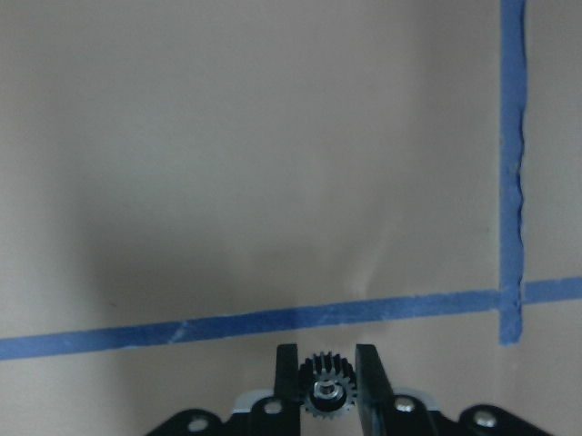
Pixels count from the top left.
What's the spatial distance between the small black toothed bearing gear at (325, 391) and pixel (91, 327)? 0.101 m
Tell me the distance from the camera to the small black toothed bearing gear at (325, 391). 0.154 m
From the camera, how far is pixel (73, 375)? 0.183 m
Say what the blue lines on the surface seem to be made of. Adhesive tape
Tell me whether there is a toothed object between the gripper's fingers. Yes, there is a toothed object between the fingers.
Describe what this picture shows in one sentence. A black gripper has a small dark gear between its fingers, above a plain pale surface marked with crossing strips of blue tape.
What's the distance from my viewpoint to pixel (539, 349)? 0.181 m
